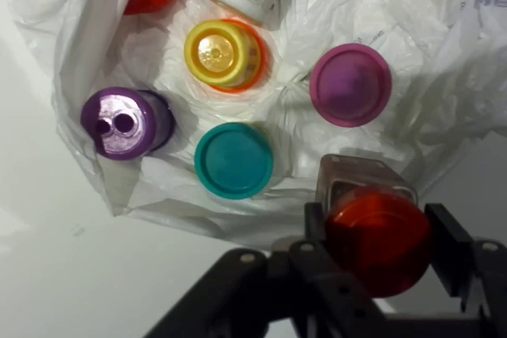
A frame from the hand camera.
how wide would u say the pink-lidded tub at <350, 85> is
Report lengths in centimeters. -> Around 5.1 cm
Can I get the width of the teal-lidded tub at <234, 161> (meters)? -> Around 0.051 m
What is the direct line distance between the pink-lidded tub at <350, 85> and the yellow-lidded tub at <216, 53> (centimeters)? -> Around 8.4 cm
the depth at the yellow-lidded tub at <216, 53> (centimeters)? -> Around 23.5 cm
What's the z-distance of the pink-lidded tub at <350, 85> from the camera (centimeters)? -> Around 24.6 cm
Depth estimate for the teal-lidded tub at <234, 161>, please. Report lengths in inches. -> Around 10.0 in
